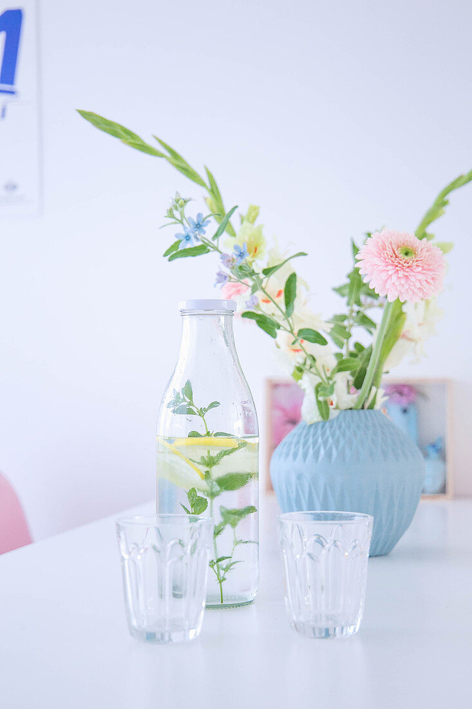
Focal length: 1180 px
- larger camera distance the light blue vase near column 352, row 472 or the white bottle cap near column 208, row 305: the light blue vase
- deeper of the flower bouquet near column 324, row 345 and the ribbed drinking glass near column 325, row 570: the flower bouquet
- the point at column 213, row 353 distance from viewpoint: 99.9 cm
